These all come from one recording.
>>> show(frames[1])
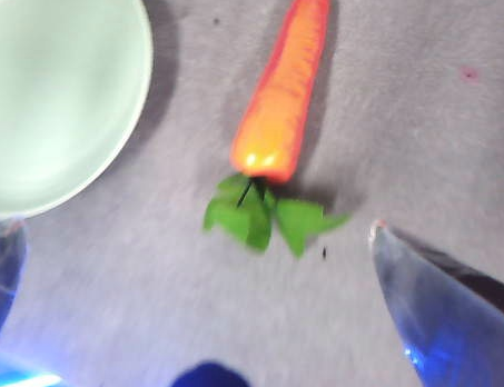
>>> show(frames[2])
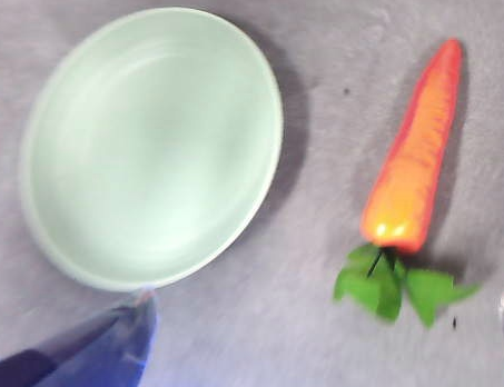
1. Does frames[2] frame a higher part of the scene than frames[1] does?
Yes
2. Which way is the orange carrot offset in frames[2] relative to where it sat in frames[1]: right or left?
Right
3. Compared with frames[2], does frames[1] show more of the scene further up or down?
Down
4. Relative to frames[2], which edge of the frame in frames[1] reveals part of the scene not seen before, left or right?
Right
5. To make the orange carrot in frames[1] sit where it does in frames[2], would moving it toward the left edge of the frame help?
No
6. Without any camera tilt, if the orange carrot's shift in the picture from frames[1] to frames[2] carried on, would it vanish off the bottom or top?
Bottom
